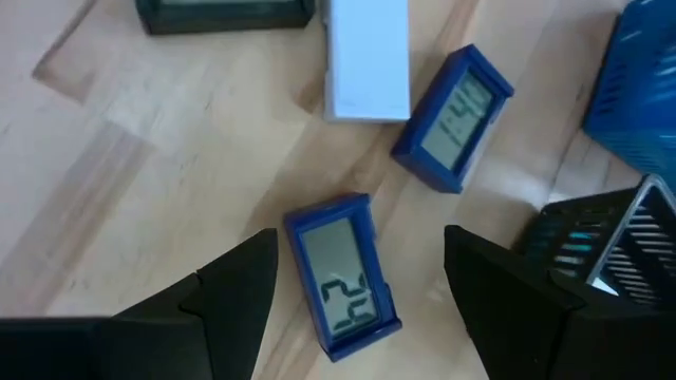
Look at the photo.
Q: Find x, y, z, in cm, such that the small blue-framed digital clock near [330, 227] is at the fingertip point plus (x, y, z) along the camera axes x right, y down, z forward.
A: (-1.3, -0.3, 3.1)
